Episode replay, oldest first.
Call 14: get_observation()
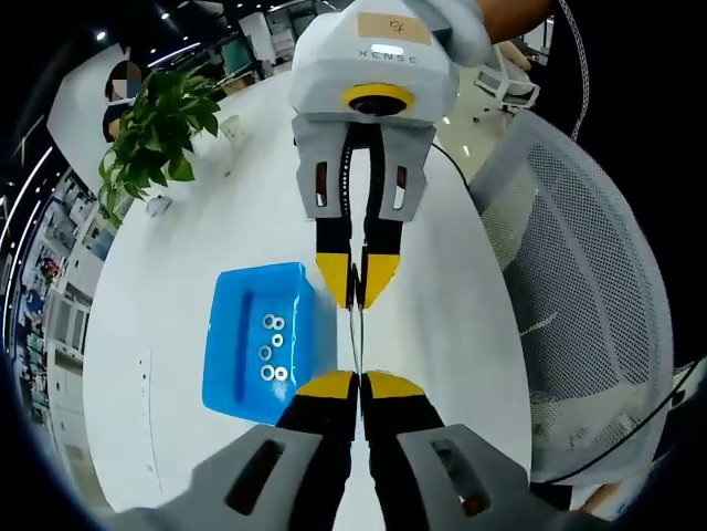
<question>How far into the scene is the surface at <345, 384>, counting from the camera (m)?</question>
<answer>0.096</answer>
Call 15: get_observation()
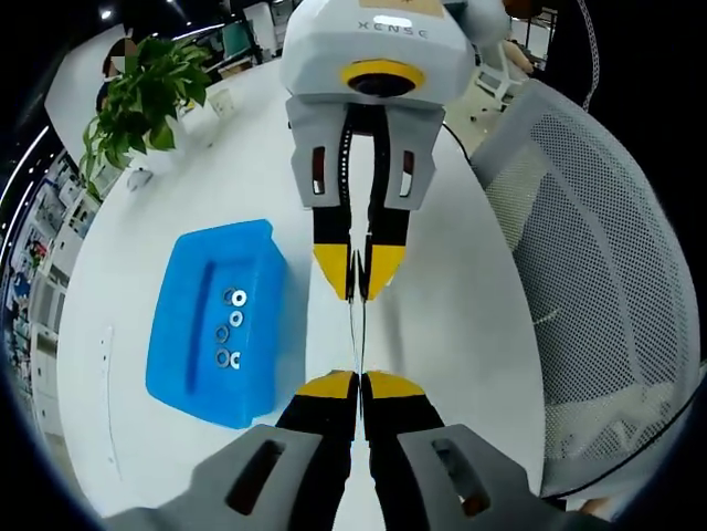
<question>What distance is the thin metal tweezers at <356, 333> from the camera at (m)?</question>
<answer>0.187</answer>
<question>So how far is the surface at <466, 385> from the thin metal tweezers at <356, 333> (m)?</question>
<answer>0.103</answer>
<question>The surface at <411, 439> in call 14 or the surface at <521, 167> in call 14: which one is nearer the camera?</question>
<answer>surface at <411, 439> in call 14</answer>
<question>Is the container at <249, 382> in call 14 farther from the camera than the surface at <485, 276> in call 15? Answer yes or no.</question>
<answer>Yes</answer>
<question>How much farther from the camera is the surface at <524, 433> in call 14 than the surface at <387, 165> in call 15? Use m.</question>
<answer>0.035</answer>
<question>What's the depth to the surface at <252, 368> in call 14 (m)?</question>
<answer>0.244</answer>
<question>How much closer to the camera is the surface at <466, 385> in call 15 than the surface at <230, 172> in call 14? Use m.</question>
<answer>0.322</answer>
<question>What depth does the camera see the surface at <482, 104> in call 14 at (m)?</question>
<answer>1.778</answer>
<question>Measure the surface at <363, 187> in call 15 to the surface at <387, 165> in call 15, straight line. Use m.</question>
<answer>0.152</answer>
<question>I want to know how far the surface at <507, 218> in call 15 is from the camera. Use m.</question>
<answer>0.269</answer>
